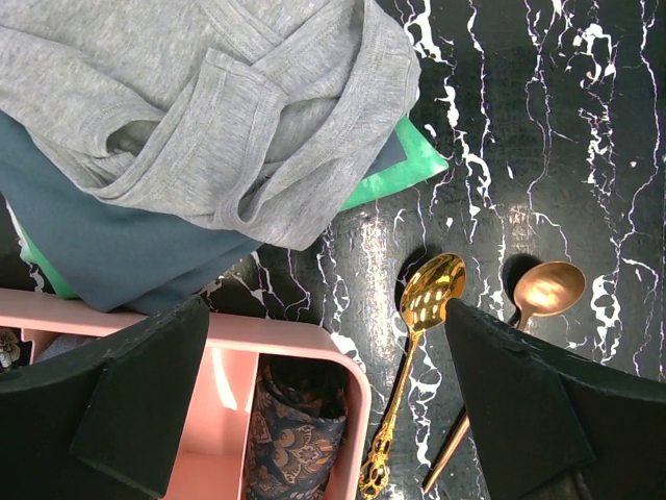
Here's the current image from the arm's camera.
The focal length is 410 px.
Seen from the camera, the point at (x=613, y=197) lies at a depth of 0.315 m.
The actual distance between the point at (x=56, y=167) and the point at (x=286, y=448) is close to 0.197 m.
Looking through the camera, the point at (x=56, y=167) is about 0.222 m away.
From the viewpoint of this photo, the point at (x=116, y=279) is 0.235 m away.
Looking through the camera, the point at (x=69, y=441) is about 0.068 m away.
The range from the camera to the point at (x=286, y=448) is 0.210 m.
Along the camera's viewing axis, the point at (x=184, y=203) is 0.224 m out.
